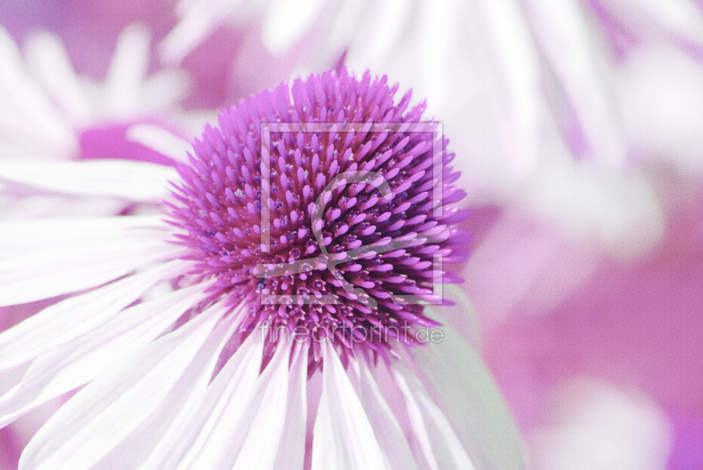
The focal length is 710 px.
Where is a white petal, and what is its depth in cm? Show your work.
Location: (170, 409)
Edges: (115, 469), (237, 323)
Size in the image = sqrt((237 - 115)^2 + (469 - 323)^2) = 190 px
Real size ≈ 2.2 cm
Distance from the camera = focal length * real size / size in the image = 710 * 2.2 / 190 = 8.2 cm
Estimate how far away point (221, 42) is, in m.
0.10
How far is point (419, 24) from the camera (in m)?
0.10
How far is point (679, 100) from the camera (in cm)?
9.5
